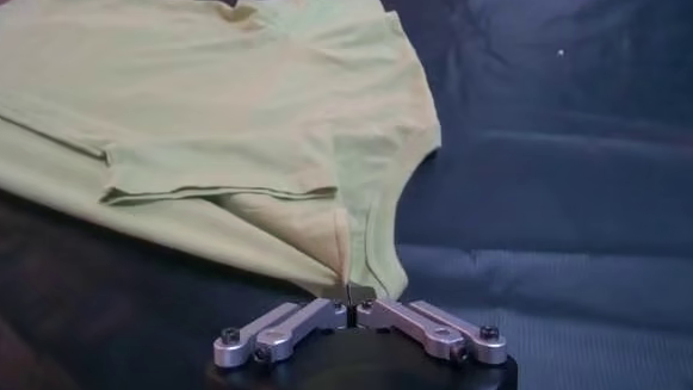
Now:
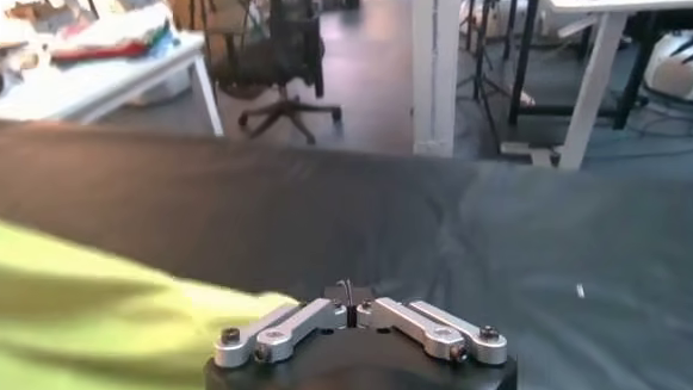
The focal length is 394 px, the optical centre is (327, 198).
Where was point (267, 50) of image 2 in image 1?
out of view
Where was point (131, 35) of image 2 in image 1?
out of view
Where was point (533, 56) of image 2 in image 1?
out of view
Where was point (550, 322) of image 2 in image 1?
[535, 69]
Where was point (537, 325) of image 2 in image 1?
[525, 70]
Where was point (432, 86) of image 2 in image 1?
out of view
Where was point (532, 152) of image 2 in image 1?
hidden
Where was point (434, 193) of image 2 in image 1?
out of view
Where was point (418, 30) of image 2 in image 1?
out of view
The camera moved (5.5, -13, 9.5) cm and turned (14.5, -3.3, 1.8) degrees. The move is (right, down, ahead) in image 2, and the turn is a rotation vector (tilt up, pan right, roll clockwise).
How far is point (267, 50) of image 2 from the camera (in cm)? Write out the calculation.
Same point in image 1: out of view, so can't triangulate
Estimated depth: about 182.6 cm
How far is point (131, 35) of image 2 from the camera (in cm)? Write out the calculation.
Same point in image 1: out of view, so can't triangulate
Estimated depth: about 98.4 cm
